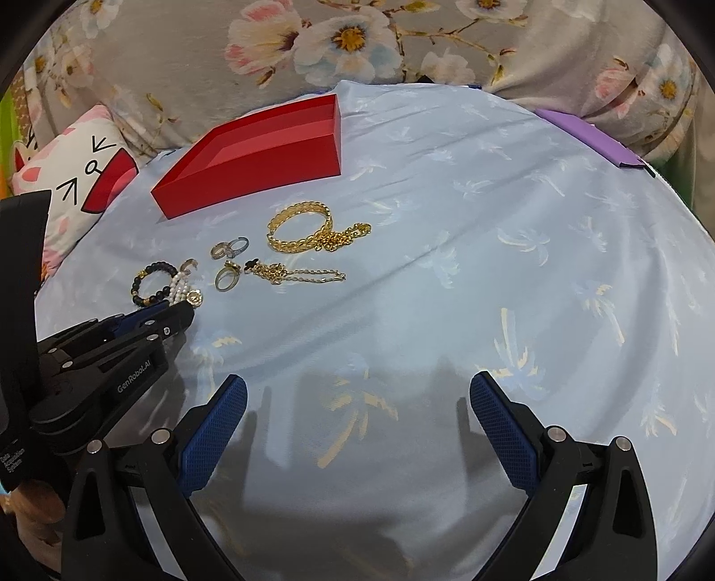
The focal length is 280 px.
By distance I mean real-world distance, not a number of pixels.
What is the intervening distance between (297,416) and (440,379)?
0.07 metres

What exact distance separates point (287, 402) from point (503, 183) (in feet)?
0.89

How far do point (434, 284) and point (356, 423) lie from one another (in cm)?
9.4

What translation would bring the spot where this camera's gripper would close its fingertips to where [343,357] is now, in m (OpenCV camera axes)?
(-0.009, -0.006, 0.016)

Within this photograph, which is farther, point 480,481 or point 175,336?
point 175,336

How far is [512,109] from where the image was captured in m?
0.40

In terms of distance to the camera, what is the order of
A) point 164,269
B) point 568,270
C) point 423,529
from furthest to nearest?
point 164,269 → point 568,270 → point 423,529

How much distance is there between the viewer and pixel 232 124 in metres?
0.40

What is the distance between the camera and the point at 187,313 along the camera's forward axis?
0.557 feet

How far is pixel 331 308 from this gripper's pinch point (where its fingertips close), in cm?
5.2

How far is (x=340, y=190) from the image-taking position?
0.25m

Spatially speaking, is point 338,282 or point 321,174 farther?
point 321,174

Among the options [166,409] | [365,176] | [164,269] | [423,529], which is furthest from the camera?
[365,176]

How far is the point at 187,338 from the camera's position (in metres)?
0.17

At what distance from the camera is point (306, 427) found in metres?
0.12

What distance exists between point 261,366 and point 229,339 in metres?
0.03

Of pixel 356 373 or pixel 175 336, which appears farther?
pixel 175 336

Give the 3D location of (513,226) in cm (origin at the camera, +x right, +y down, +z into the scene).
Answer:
(12.2, -5.9, 19.1)

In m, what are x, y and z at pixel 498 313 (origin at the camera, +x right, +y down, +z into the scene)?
(0.082, 0.007, 0.148)

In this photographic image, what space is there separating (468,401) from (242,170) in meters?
0.29

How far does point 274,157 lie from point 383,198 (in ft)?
0.41

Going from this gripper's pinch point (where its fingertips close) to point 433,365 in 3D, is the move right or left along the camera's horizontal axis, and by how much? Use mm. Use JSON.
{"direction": "right", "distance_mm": 37}

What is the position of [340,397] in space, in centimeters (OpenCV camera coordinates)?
(-0.9, 4.8, 13.2)

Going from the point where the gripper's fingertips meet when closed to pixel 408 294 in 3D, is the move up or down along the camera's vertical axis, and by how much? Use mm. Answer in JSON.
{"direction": "up", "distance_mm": 40}

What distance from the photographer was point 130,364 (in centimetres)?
8.6

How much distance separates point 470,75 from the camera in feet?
1.41

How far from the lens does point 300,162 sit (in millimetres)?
259
